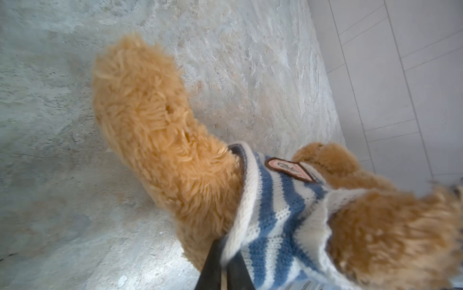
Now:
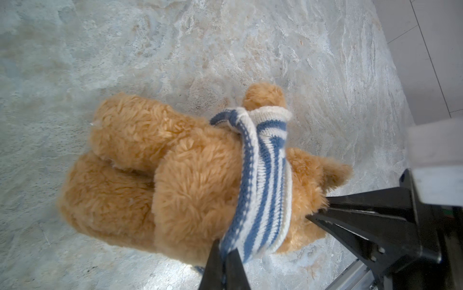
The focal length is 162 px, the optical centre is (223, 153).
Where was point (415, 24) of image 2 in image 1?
[343, 62]
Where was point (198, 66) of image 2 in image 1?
[173, 42]
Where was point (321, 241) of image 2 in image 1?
hidden
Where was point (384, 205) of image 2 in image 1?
moved
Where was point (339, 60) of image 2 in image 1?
[295, 75]
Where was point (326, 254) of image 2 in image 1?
hidden
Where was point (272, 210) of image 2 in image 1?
moved
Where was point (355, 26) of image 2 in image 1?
[306, 52]
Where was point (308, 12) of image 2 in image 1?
[273, 29]
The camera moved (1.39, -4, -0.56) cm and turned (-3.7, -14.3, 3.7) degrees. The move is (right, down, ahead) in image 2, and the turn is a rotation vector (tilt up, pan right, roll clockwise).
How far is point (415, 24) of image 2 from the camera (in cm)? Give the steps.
Same point in image 1: (343, 62)
Lens distortion: small, but non-square pixels can throw off triangulation
Depth: about 43.5 cm
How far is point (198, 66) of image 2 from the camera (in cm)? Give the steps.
Same point in image 1: (173, 42)
Lens distortion: small, but non-square pixels can throw off triangulation
Depth: about 24.1 cm
